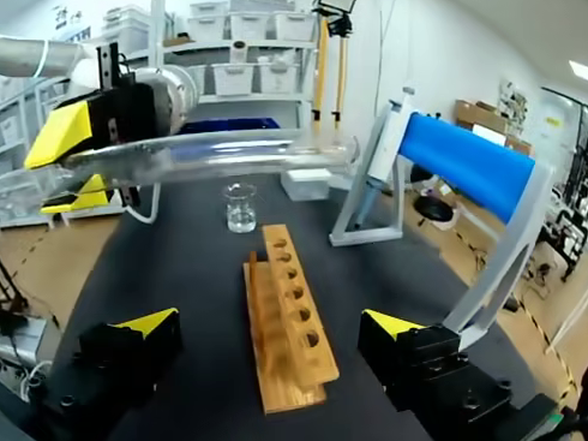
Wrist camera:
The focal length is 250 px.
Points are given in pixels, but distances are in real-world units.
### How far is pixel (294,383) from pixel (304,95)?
Approx. 1895 millimetres

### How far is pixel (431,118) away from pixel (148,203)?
Approx. 656 millimetres

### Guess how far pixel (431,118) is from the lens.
Approx. 285 millimetres

